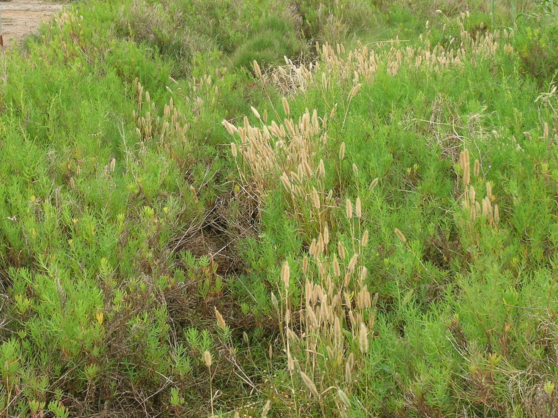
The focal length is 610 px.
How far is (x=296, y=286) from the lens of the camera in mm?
2518

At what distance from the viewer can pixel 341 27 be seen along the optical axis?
7.02 metres

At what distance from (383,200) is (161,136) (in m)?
1.56

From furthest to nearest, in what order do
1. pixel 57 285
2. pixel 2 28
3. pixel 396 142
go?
pixel 2 28
pixel 396 142
pixel 57 285

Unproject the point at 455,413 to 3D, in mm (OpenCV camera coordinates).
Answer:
(529, 612, 1800)

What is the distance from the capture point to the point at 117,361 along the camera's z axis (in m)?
2.24

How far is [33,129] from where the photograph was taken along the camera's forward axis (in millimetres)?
3649

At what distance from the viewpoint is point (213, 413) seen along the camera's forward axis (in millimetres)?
2100

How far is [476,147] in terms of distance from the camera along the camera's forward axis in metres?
3.11

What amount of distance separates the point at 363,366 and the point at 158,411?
2.56 feet

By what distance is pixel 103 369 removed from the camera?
2144 millimetres

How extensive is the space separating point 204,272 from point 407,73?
2541 millimetres

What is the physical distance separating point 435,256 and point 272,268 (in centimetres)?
70

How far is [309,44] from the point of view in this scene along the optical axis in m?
7.05

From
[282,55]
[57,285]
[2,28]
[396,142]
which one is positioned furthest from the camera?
[2,28]

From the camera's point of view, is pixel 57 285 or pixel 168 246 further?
pixel 168 246

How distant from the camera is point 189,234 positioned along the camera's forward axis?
3.16 metres

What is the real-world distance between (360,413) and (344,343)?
1.25 feet

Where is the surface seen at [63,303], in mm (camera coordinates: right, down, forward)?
(-753, 331, 2171)

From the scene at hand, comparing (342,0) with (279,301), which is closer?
(279,301)

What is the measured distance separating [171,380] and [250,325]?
48cm

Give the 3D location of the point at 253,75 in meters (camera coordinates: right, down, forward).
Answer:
(-0.23, -1.27, 5.80)
